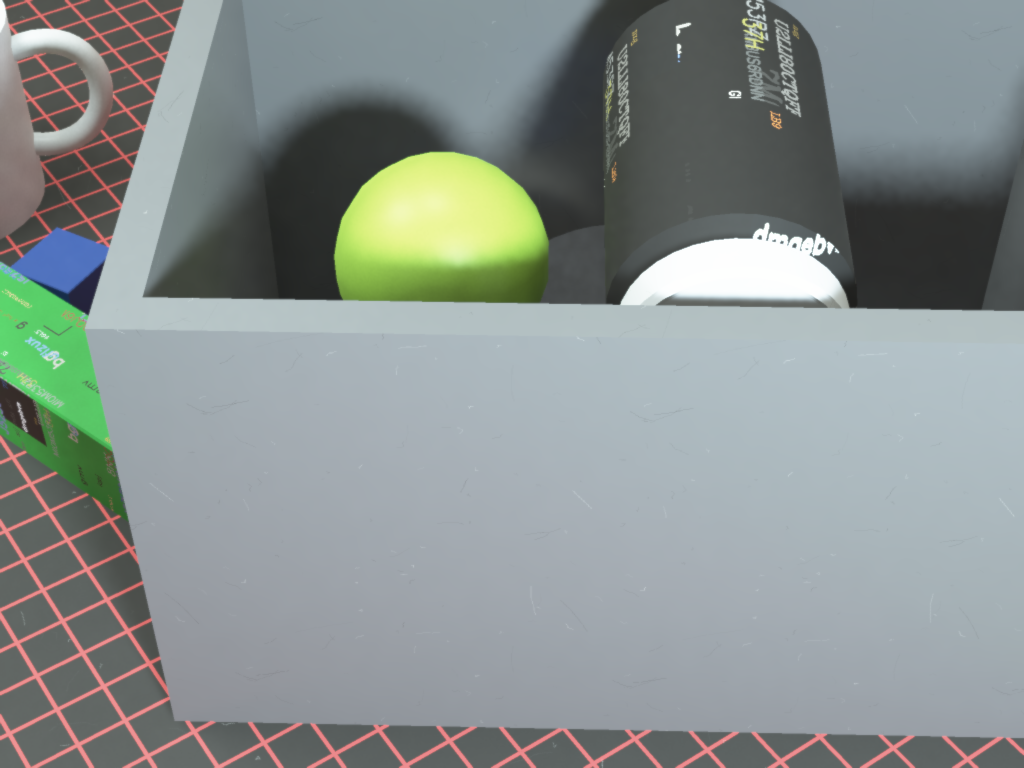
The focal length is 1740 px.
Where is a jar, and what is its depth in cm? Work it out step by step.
Pixel: (721, 163)
Opposite edges: (604, 154), (835, 154)
Size in the image = 835 − 604 = 231 px
True size ≈ 6.8 cm
Depth = focal length × true size ÷ size in the image = 1740 × 6.8 ÷ 231 = 51.2 cm
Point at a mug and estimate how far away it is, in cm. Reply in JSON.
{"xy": [16, 120], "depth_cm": 72.2}
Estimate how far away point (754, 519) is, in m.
0.49
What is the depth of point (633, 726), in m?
0.56
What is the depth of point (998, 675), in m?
0.53
